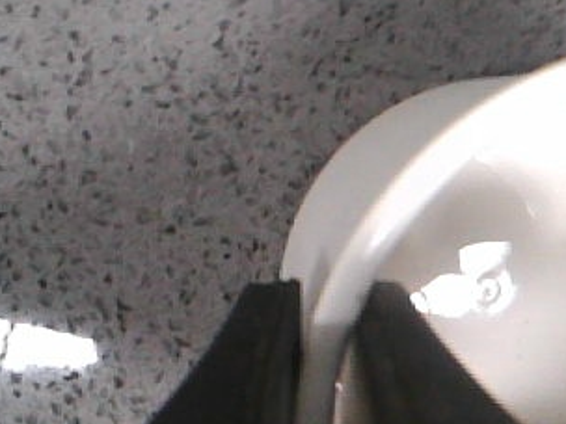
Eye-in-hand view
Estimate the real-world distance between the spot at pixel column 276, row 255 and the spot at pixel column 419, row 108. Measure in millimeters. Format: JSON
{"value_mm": 42}
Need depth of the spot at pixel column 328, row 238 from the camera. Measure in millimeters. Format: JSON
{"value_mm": 114}
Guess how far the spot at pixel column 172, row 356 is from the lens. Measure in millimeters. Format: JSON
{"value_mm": 188}
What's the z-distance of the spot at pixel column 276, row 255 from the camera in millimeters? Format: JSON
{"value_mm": 189}
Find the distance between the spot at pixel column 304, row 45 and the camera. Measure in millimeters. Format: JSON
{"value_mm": 185}
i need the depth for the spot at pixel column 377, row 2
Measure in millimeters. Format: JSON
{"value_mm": 186}
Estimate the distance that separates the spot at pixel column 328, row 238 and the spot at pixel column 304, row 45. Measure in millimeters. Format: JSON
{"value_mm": 81}
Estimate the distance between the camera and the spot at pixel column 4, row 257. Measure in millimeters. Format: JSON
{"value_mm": 183}
